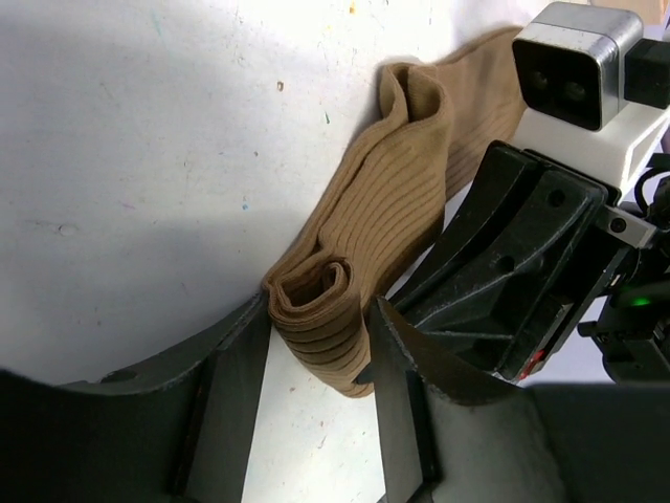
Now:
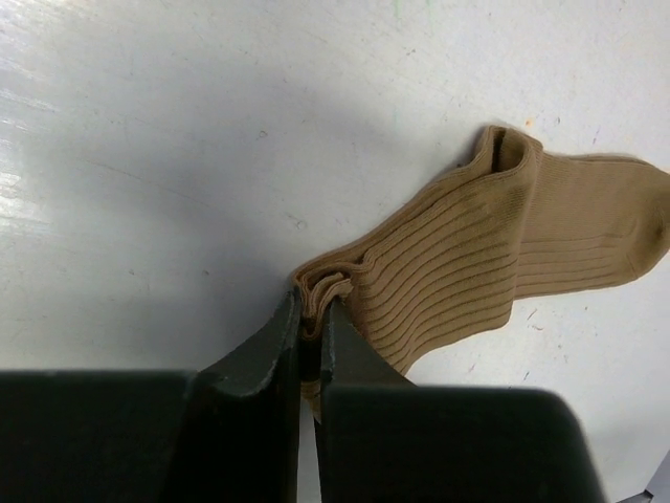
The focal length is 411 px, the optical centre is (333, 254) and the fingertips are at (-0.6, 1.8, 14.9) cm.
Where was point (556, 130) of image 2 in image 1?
[387, 14]
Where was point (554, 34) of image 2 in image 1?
out of view
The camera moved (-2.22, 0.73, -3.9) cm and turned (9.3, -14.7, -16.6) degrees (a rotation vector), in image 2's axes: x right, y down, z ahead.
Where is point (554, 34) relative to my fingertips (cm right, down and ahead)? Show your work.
Same point in image 1: out of view, so can't triangulate
Depth ~ 17.4 cm
Right of the camera ~ 9.5 cm
Down from the camera ~ -9.5 cm
From the fingertips = (right, down, depth) - fingertips = (9.5, -9.5, 17.4) - (-0.6, 1.8, 14.9) = (10.1, -11.3, 2.5) cm
Would the fingertips close on that exact spot? no
